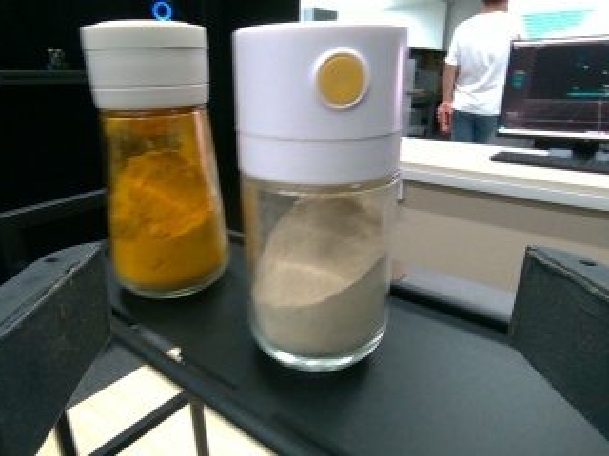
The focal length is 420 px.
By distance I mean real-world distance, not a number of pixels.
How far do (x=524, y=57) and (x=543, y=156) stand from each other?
39.4cm

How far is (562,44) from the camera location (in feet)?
5.13

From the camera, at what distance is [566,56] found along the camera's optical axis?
1.56m

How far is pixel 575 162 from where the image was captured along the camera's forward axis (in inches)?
59.08

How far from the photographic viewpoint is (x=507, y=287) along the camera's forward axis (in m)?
1.51

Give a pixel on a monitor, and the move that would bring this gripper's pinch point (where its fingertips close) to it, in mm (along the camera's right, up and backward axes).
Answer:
[596,80], offset (1021, 525, -1422)

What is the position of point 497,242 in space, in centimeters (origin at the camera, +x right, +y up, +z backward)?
(66.1, -4.9, -148.2)

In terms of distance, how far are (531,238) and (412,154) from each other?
1.768 ft

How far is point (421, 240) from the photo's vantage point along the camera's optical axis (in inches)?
64.50

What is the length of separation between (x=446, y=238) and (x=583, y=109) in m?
0.67

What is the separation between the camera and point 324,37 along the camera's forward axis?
0.490 ft

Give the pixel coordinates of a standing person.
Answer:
(474, 65)

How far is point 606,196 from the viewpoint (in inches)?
49.18

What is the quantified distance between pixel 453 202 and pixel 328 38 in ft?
4.84

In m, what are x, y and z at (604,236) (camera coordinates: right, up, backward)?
(0.885, -0.025, -1.300)

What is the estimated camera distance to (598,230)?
1.30 metres
